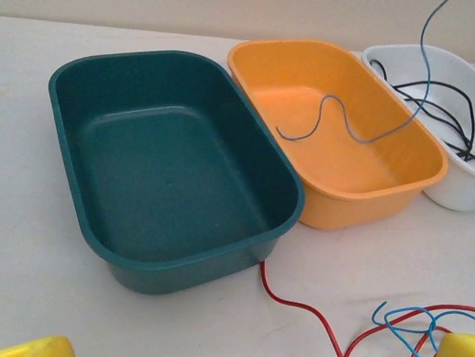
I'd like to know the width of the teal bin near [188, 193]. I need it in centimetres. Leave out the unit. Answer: 16.3
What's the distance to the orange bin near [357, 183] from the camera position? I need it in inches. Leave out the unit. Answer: 15.2
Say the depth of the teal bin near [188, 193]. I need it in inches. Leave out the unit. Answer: 13.4
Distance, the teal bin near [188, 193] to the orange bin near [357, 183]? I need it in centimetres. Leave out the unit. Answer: 18.0
